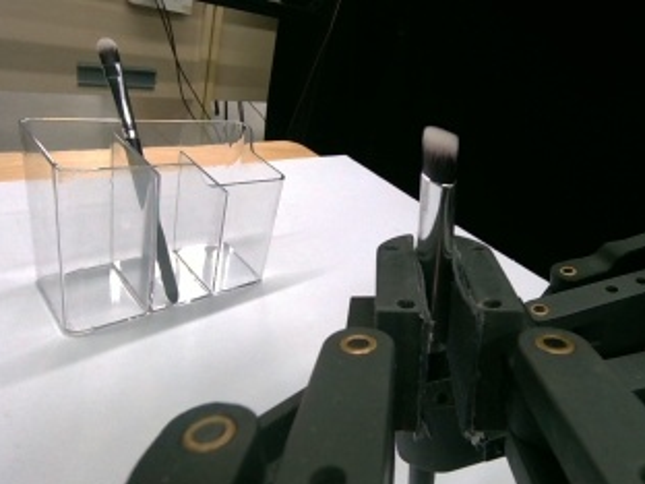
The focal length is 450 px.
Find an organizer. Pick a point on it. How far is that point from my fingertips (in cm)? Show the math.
Where the fingertips would meet: pixel (423, 278), depth ≈ 11.4 cm
Organizer: pixel (193, 189), depth ≈ 24.7 cm
Ahead = object depth - fingertip depth = 24.7 - 11.4 = 13.3 cm
Right of the fingertips ≈ -11.5 cm
Down from the fingertips ≈ -4.0 cm
Distance = sqrt(ahead^2 + right^2 + down^2) = sqrt(13.3^2 + (-11.5)^2 + (-4.0)^2) = 18.0 cm
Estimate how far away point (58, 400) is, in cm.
21.2
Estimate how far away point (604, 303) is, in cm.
12.6
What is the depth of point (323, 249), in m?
0.40
